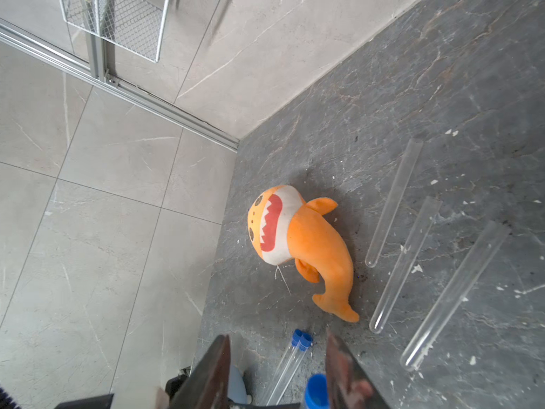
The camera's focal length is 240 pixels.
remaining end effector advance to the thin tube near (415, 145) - 22.2 centimeters
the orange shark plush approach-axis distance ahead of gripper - 21.8 centimeters
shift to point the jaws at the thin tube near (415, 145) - Right by 15.9 centimeters, up by 2.8 centimeters
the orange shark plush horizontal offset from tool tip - Right by 1.3 centimeters
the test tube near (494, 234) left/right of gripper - Right
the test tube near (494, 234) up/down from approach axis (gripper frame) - Down by 2.0 centimeters
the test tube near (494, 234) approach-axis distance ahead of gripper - 11.3 centimeters
